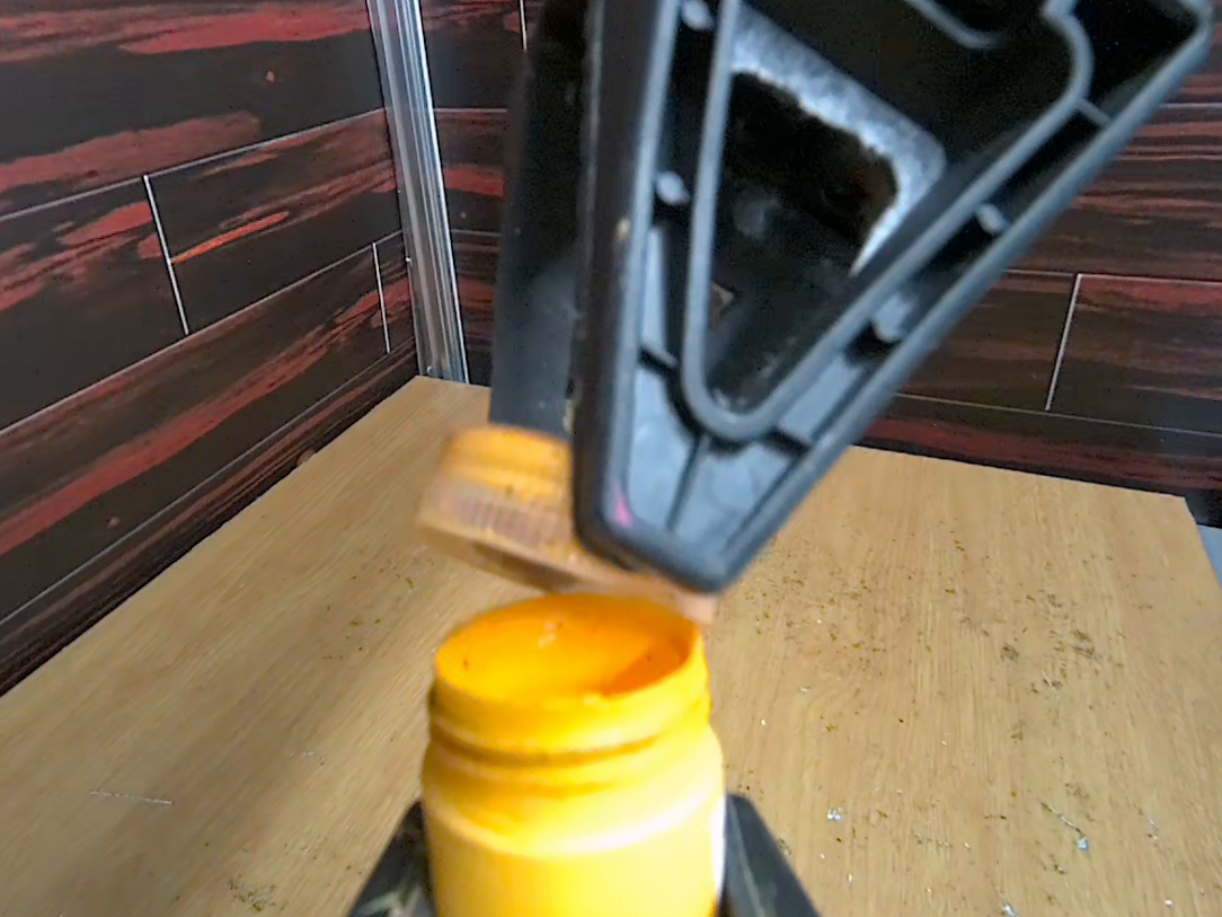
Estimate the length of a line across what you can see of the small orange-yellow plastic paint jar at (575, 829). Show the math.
Physical size ~ 2.9 cm
Edge pixels: (426, 829), (722, 829)
Size in pixels = 722 - 426 = 296 px
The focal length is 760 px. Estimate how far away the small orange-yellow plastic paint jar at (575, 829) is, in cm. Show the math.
Depth = focal length * physical size / size in pixels = 760 * 2.9 / 296 = 7.4 cm
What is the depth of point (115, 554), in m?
0.536
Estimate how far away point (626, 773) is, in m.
0.070
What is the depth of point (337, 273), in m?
0.699
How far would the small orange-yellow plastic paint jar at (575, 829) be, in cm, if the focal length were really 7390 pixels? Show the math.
Depth = focal length * physical size / size in pixels = 7390 * 2.9 / 296 = 72.4 cm
